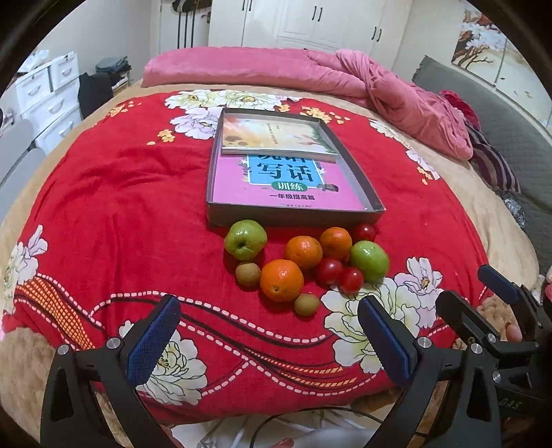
Input: Which is the closer of the two, the spot at pixel (x=193, y=231) or the spot at pixel (x=336, y=181)?
Output: The spot at pixel (x=193, y=231)
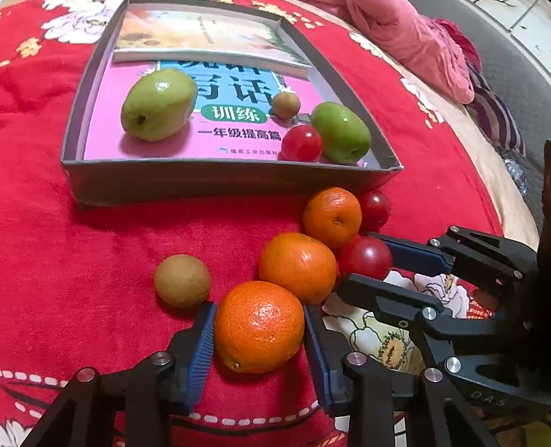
Input: Which is the closer of the two, the spot at pixel (x=256, y=445) or the spot at pixel (x=204, y=128)?
Output: The spot at pixel (x=256, y=445)
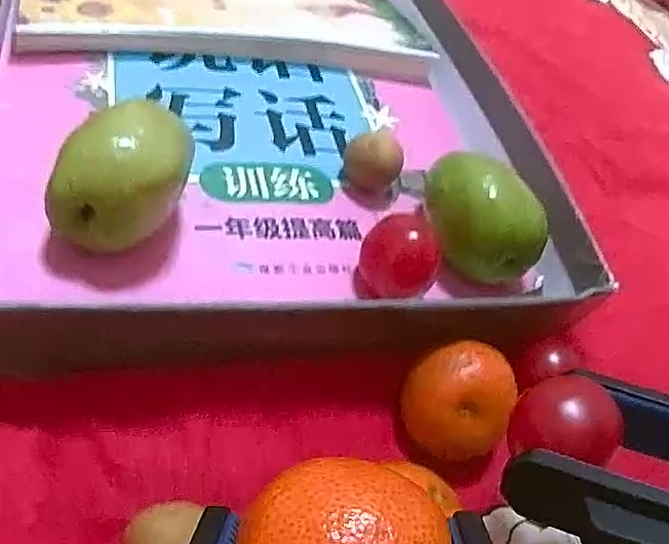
Input: Which is the closer of the two, the spot at pixel (x=82, y=453) or the spot at pixel (x=548, y=303)?
Output: The spot at pixel (x=82, y=453)
